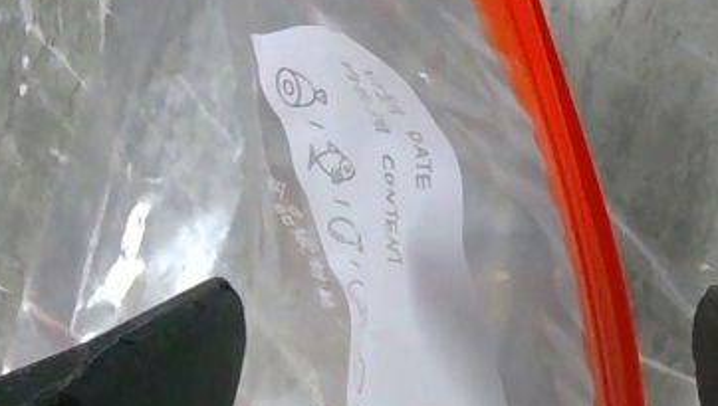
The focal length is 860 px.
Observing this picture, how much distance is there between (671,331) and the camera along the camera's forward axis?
0.24 m

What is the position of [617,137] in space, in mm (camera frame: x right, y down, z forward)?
(79, -20, 252)

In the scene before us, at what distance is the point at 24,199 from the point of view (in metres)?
0.34

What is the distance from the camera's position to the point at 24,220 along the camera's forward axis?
33.5 centimetres

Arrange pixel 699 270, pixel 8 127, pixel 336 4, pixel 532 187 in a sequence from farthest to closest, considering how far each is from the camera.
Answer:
pixel 8 127 > pixel 336 4 > pixel 532 187 > pixel 699 270

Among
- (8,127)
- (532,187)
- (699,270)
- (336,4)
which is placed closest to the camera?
(699,270)

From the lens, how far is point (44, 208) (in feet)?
1.09

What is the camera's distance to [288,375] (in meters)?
0.28

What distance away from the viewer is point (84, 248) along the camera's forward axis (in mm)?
323

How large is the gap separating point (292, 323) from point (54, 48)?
144 mm

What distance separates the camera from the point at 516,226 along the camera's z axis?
26.1 centimetres

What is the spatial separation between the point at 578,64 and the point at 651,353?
91 mm

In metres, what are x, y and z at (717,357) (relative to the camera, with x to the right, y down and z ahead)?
(0.056, 0.024, 0.126)

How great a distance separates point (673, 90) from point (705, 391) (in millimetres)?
136

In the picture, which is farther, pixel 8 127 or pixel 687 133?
pixel 8 127

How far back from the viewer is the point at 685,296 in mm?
239

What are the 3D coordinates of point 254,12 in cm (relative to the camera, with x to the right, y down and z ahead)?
(-3.5, -6.6, 30.8)

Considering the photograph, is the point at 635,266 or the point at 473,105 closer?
the point at 635,266

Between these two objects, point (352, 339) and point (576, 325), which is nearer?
point (576, 325)

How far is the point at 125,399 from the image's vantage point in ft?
0.36

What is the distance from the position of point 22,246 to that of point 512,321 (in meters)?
0.18

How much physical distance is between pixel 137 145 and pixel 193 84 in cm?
3.0

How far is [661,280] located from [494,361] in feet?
0.18
